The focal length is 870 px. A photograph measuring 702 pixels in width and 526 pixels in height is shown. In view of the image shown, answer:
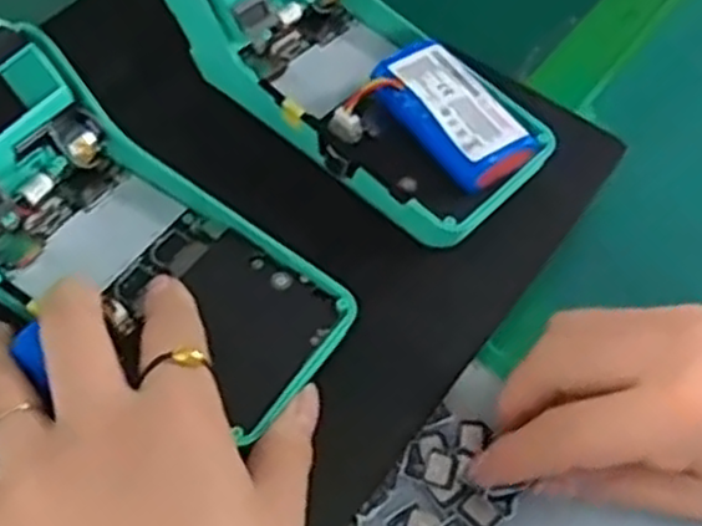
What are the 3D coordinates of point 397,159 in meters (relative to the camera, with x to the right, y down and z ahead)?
(0.019, -0.043, 0.362)

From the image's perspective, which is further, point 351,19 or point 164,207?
point 351,19

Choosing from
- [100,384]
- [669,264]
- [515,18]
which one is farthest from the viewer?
[515,18]

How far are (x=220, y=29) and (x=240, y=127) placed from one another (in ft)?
0.137

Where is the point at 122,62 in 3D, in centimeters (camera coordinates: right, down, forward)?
(-10.3, -9.0, 39.1)

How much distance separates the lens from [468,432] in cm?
32.9

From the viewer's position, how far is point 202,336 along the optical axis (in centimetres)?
28.0

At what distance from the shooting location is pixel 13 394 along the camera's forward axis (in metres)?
0.257

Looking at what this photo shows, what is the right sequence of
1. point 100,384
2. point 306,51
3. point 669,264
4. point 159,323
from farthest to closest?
point 669,264 > point 306,51 > point 159,323 > point 100,384

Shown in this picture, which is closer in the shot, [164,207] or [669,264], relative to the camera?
[164,207]

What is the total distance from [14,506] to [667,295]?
102.9cm

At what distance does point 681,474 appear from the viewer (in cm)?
27.7

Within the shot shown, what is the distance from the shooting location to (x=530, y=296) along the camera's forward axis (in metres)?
1.079

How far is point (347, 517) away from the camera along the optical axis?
0.306 meters

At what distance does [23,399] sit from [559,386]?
6.78 inches

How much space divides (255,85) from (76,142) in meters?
0.078

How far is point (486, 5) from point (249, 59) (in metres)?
1.518

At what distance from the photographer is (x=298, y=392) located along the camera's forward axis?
0.292 meters

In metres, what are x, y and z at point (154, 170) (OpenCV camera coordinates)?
(-0.076, -0.035, 0.335)

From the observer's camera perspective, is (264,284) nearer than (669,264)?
Yes

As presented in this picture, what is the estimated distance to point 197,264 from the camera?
0.323m

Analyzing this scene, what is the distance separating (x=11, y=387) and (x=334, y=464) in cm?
11.4

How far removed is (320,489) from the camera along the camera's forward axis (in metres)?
0.308
